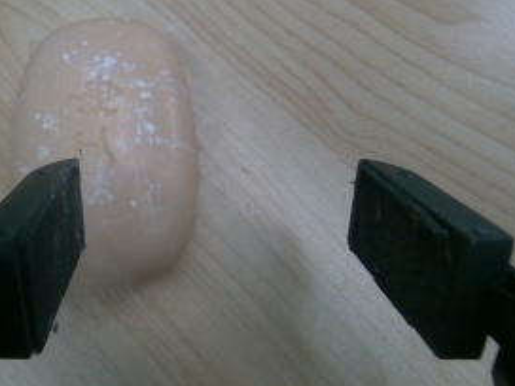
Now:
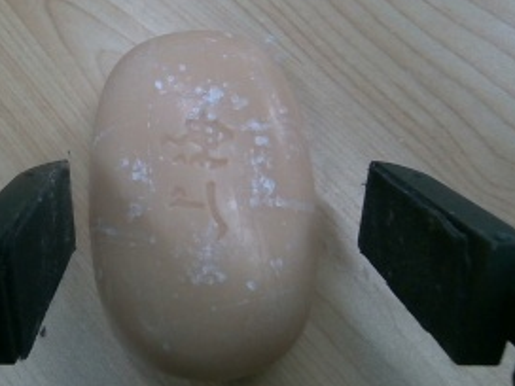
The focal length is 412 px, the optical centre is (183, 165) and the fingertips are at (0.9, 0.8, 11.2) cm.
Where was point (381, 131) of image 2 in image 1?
[261, 95]
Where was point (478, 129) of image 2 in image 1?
[338, 91]
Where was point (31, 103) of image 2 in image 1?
out of view
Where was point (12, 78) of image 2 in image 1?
out of view
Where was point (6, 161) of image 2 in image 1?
out of view
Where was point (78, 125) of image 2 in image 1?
[11, 101]
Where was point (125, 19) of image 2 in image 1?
[53, 15]
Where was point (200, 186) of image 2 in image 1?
[95, 130]
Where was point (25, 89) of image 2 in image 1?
out of view
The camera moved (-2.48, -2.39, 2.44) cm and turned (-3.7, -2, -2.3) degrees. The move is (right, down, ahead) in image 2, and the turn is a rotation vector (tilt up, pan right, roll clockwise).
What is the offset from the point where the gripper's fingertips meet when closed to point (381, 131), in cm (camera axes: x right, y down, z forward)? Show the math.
In image 1: (261, 95)
Lens distortion: small
With the camera's turn undone = (261, 95) rotated by (3.7, 2, 2.3) degrees = (280, 70)
Parallax in x = 280 - 381 = -101 px
Pixels from centre = 280 - 183 = 97 px
Depth = (focal length * move right - pixels from centre * move ahead) / parallax = (412 * (-2.48) - 97 * 2.44) / (-101) = (-1021.76 - 236.68) / (-101) = -1258.44 / (-101) = 12.5 cm
Right of the camera = (x - centre x) * depth / focal length = (381 - 183) * 12.5 / 412 = 6.0 cm
Down from the camera = (y - centre y) * depth / focal length = (131 - 165) * 12.5 / 412 = -1.0 cm
From the fingertips = (right, down, depth) - fingertips = (6.0, -1.0, 12.5) - (0.9, 0.8, 11.2) = (5.1, -1.8, 1.3) cm
Between the fingers? no
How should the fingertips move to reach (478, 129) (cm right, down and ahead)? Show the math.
In image 1: (338, 91)
Lens distortion: small
With the camera's turn undone = (338, 91) rotated by (3.7, 2, 2.3) degrees = (360, 69)
Parallax in x = 360 - 478 = -118 px
Pixels from centre = 360 - 183 = 177 px
Depth = (focal length * move right - pixels from centre * move ahead) / parallax = (412 * (-2.48) - 177 * 2.44) / (-118) = (-1021.76 - 431.88) / (-118) = -1453.64 / (-118) = 12.3 cm
Right of the camera = (x - centre x) * depth / focal length = (478 - 183) * 12.3 / 412 = 8.8 cm
Down from the camera = (y - centre y) * depth / focal length = (129 - 165) * 12.3 / 412 = -1.1 cm
From the fingertips = (right, down, depth) - fingertips = (8.8, -1.1, 12.3) - (0.9, 0.8, 11.2) = (7.9, -1.9, 1.1) cm
Between the fingers? no
